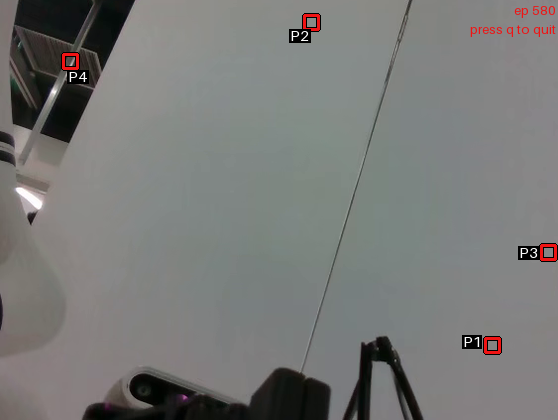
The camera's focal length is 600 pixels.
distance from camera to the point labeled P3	791 mm.
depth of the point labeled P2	892 mm.
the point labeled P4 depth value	1760 mm.
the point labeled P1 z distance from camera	756 mm.
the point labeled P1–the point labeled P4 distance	1453 mm.
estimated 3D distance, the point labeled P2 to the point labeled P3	466 mm.
